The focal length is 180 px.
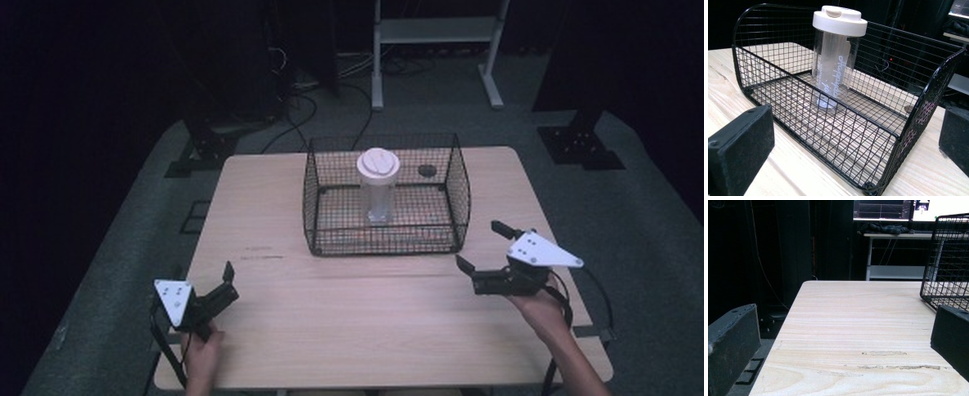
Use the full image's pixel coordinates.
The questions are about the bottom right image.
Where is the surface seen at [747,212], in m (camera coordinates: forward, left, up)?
(1.154, 0.612, 0.574)

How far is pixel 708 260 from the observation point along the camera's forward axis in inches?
37.60

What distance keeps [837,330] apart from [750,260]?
1.211m

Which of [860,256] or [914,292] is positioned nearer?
[914,292]

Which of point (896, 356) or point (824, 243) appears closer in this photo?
point (896, 356)

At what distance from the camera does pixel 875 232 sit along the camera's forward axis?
58.97 inches

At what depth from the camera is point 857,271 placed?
6.623 ft

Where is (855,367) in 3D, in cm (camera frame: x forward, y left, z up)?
(20.5, -1.9, -8.1)

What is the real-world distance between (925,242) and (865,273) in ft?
2.386

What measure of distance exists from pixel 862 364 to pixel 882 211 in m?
1.890

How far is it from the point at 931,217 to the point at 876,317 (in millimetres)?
1931

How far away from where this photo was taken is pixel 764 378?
18.4cm

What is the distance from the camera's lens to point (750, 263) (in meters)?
1.262

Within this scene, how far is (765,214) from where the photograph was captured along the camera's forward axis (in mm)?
1299

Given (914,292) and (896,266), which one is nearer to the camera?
(914,292)

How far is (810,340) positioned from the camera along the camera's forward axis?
0.824 feet

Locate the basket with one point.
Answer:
(967,261)

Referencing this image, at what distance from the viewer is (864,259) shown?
1977 mm
